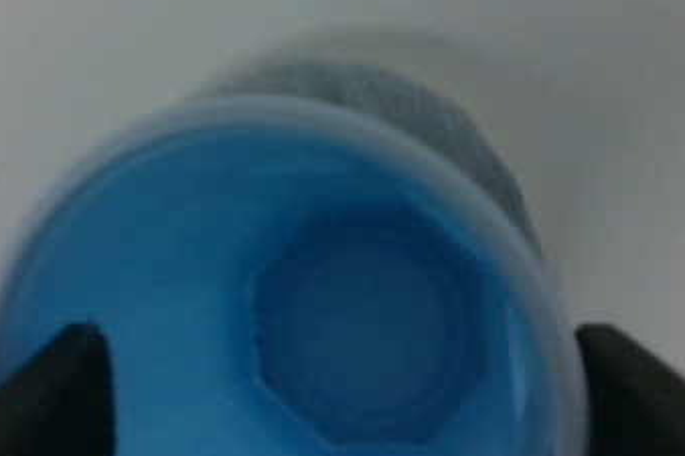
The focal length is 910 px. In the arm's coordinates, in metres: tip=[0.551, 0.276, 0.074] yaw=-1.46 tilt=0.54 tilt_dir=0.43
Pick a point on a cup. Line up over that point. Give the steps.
Cup: pixel (302, 327)
Where the gripper would land: (368, 374)
Error right in the image ≈ -0.013 m
Error up in the image ≈ 0.009 m
Image right, in the arm's axes = (cos(yaw), sin(yaw)) = (cos(-1.46), sin(-1.46)) = (0.111, -0.994)
Image up, in the arm's axes = (-sin(yaw), cos(yaw)) = (0.994, 0.111)
Move = error right * image right + error up * image up = -0.013 * (0.111, -0.994) + 0.009 * (0.994, 0.111) = (0.008, 0.014) m
Goal = tip + move = (0.551, 0.276) + (0.008, 0.014) = (0.559, 0.290) m
Distance to move = sqrt(0.008^2 + 0.014^2) = 0.016 m
Already lined up (within 0.02 m)? 0.016 < 0.02, so yes
